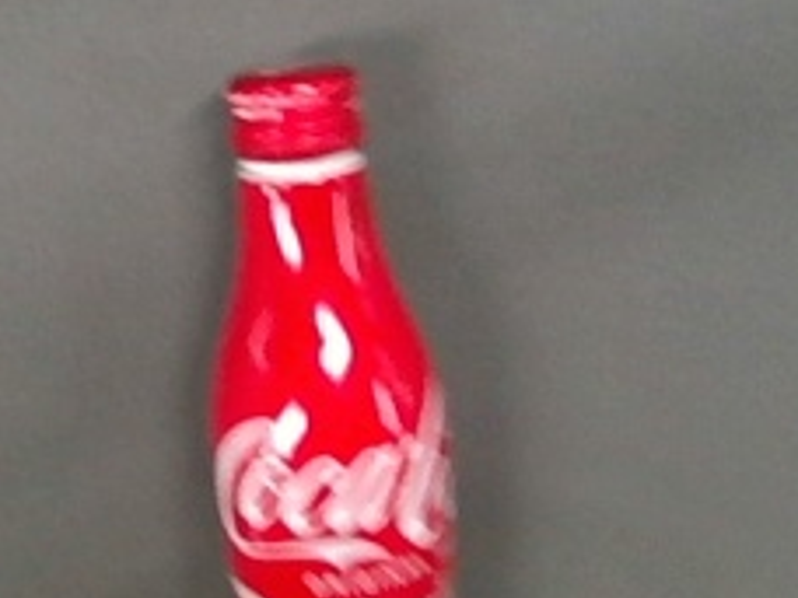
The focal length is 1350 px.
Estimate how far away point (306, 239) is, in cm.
27.6
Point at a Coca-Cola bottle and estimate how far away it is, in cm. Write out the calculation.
Position in the image: (334, 494)
Endpoints: (215, 485), (449, 468)
Span in the image = sqrt((449 - 215)**2 + (485 - 468)**2) = 235 px
Actual span ~ 5.0 cm
Distance = focal length * actual span / span in the image = 1350 * 5.0 / 235 = 28.7 cm
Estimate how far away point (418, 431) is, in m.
0.281
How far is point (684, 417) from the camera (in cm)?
33.4
